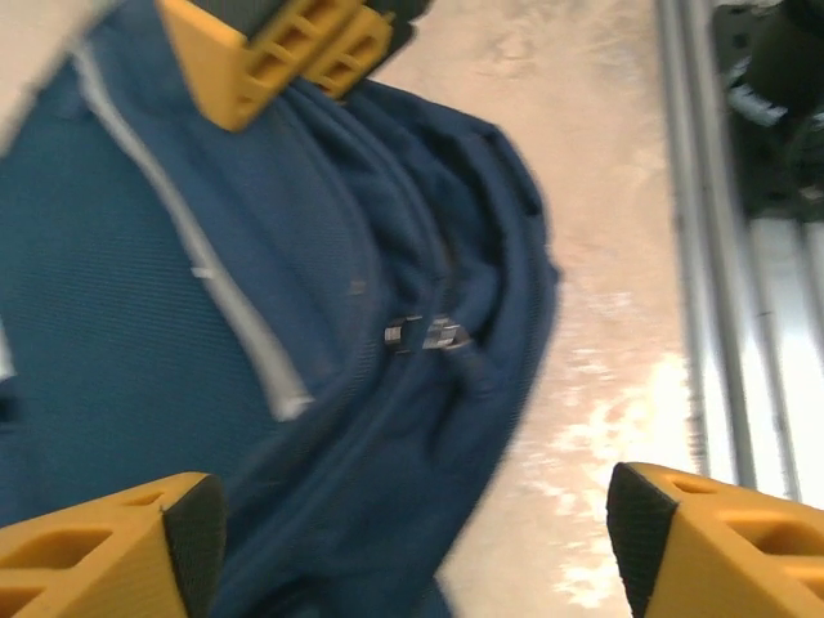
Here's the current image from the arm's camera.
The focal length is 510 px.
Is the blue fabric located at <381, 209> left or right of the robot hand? Left
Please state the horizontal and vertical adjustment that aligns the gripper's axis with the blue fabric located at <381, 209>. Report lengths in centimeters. Left 1.2cm; up 2.6cm
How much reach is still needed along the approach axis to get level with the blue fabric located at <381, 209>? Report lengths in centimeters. 10.3cm
